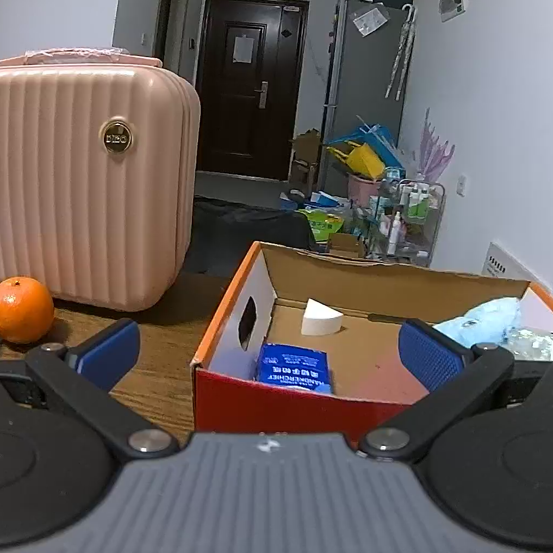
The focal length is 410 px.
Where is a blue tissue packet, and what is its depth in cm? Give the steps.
Position in the image: (283, 366)
Opposite edges: (257, 361), (329, 372)
Span in the image = √((329 − 257)² + (372 − 361)²) = 73 px
Physical span ≈ 5.6 cm
Distance = focal length × physical span ÷ span in the image = 410 × 5.6 ÷ 73 = 31.5 cm
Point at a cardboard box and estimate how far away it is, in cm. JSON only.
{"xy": [261, 306], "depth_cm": 38.0}
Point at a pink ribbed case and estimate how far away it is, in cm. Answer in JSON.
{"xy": [29, 194], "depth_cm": 32.9}
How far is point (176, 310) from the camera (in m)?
0.41
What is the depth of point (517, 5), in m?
1.17
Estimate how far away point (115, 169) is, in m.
0.32
